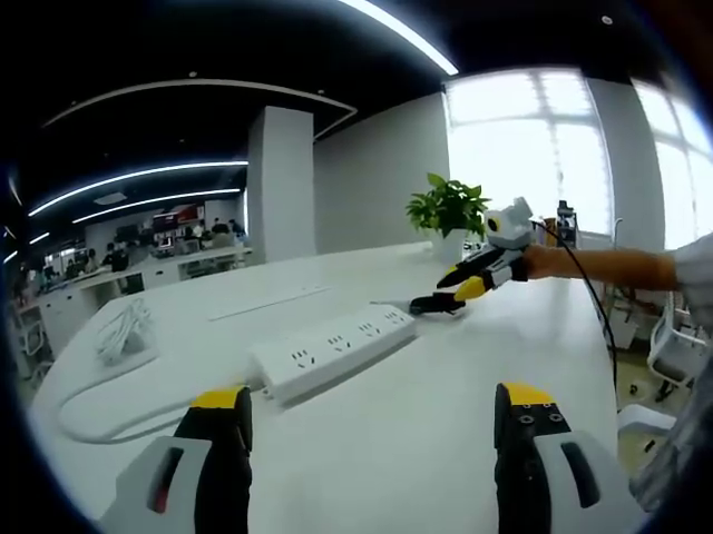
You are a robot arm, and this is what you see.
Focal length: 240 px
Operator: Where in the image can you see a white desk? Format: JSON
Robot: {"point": [446, 423]}
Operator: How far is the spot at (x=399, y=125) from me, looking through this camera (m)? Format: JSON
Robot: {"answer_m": 2.52}
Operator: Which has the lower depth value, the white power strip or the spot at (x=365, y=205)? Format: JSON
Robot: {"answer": "white power strip"}
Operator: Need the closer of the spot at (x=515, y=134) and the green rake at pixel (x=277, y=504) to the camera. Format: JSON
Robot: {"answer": null}
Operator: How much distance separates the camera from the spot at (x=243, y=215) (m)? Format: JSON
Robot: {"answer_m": 4.77}
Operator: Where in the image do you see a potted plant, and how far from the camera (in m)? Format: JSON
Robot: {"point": [449, 206], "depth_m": 0.86}
